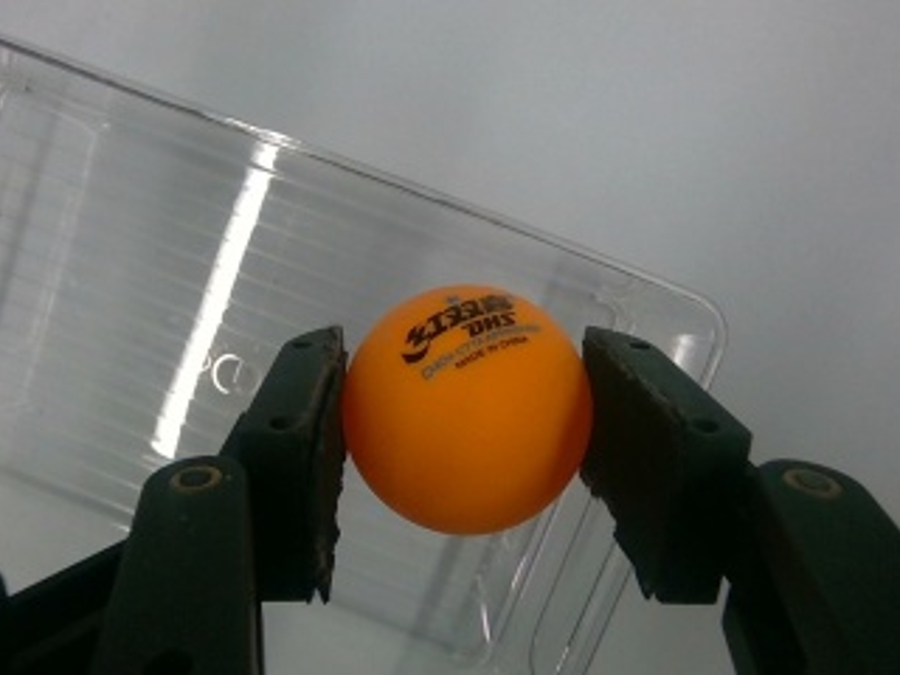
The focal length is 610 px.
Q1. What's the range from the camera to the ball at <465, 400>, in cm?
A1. 7.6 cm

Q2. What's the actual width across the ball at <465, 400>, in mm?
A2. 34 mm

